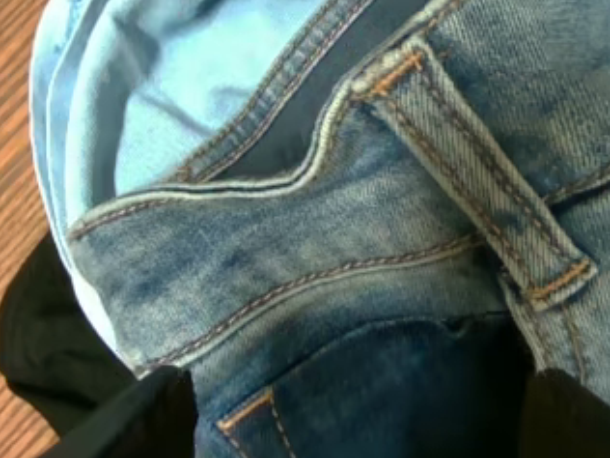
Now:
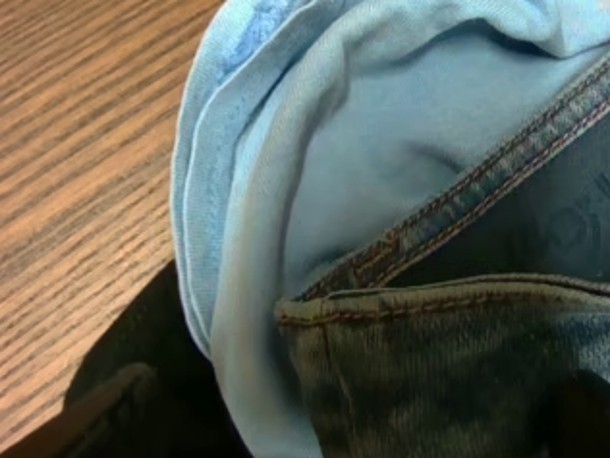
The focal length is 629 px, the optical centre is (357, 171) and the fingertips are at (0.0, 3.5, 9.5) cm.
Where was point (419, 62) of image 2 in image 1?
[211, 15]
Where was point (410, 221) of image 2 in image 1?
[199, 152]
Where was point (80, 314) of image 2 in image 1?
[10, 261]
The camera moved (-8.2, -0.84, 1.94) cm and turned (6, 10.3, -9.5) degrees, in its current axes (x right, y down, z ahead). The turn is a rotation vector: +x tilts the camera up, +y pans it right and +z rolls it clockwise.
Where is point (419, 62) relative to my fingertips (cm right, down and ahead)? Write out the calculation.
Match in image 1: (211, 15)
Lens distortion: small
Corrected for the turn = (211, 15) rotated by (-6, -10.3, 9.5) degrees = (115, 44)
Disparity in x = 115 - 419 = -304 px
Pixels from centre = 115 - 357 = -242 px
Depth = (focal length * move right - pixels from centre * move ahead) / disparity = (629 * (-8.2) - (-242) * 1.94) / (-304) = (-5157.8 - (-469.48)) / (-304) = -4688.32 / (-304) = 15.4 cm
Right of the camera = (x - centre x) * depth / focal length = (419 - 357) * 15.4 / 629 = 1.5 cm
Down from the camera = (y - centre y) * depth / focal length = (62 - 171) * 15.4 / 629 = -2.7 cm
From the fingertips = (right, down, depth) - fingertips = (1.5, -2.7, 15.4) - (0.0, 3.5, 9.5) = (1.5, -6.2, 5.9) cm
Between the fingers? no
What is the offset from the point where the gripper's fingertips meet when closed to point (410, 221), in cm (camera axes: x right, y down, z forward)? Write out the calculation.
Match in image 1: (199, 152)
Lens distortion: small
Corrected for the turn = (199, 152) rotated by (-6, -10.3, 9.5) degrees = (72, 181)
Disparity in x = 72 - 410 = -338 px
Pixels from centre = 72 - 357 = -285 px
Depth = (focal length * move right - pixels from centre * move ahead) / disparity = (629 * (-8.2) - (-285) * 1.94) / (-338) = (-5157.8 - (-552.9)) / (-338) = -4604.9 / (-338) = 13.6 cm
Right of the camera = (x - centre x) * depth / focal length = (410 - 357) * 13.6 / 629 = 1.1 cm
Down from the camera = (y - centre y) * depth / focal length = (221 - 171) * 13.6 / 629 = 1.1 cm
From the fingertips = (right, down, depth) - fingertips = (1.1, 1.1, 13.6) - (0.0, 3.5, 9.5) = (1.1, -2.4, 4.1) cm
Between the fingers? no
